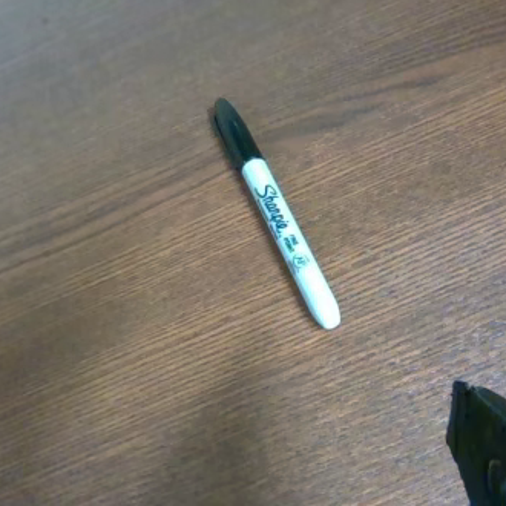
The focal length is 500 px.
- tool-frame move to the marker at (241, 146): Right 1.2 centimetres, then up 0.7 centimetres, then forward 16.4 centimetres
